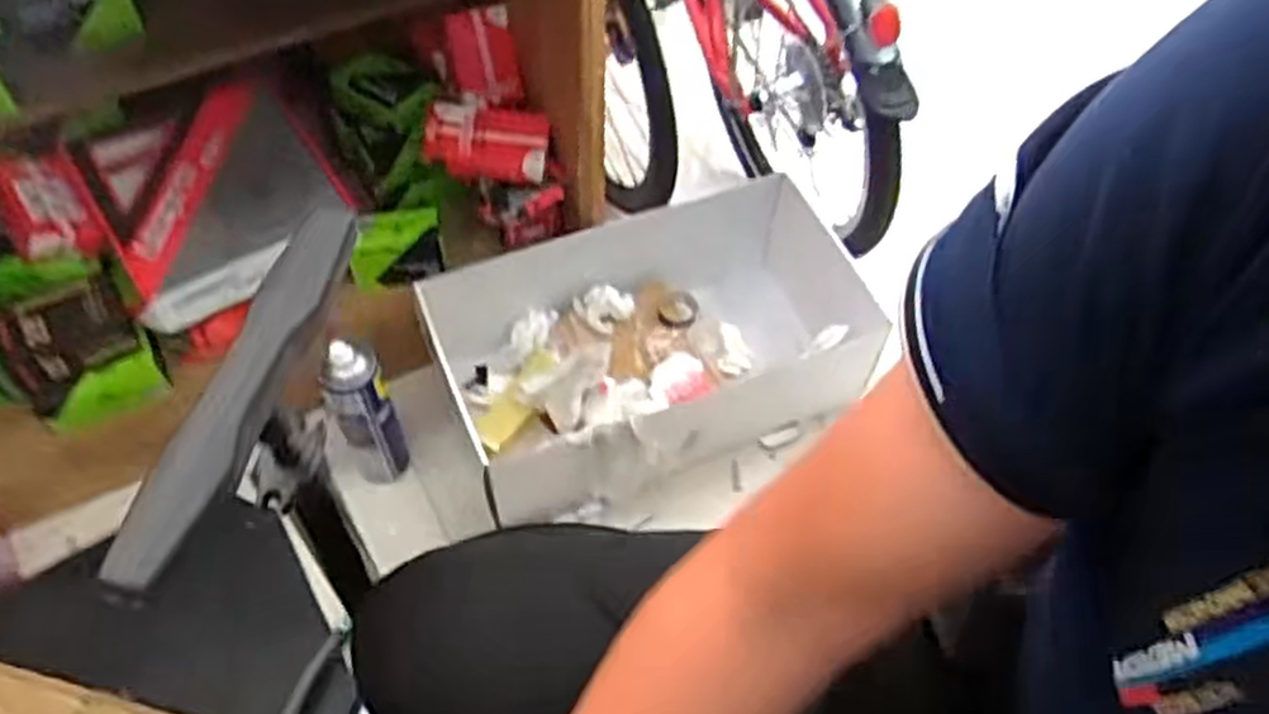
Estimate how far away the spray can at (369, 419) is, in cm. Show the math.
Endpoints: (335, 339), (386, 483)
True size: about 17.4 cm
Size in pixels = sqrt((386 - 335)^2 + (483 - 339)^2) = 153 px
Focal length: about 940 px
Depth = focal length * true size / size in pixels = 940 * 17.4 / 153 = 106.9 cm
